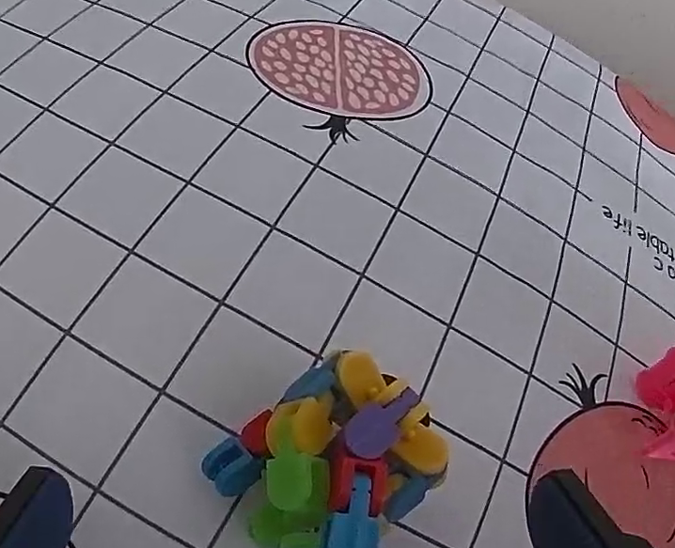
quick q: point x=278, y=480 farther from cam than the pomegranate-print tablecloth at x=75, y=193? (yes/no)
no
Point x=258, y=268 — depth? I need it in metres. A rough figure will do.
0.16 metres
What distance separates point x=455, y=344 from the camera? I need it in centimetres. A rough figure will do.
16 centimetres
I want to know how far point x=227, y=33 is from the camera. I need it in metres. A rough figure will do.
0.21 metres
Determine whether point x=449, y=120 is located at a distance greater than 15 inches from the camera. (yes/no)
no
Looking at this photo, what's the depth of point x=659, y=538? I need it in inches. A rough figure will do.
6 inches
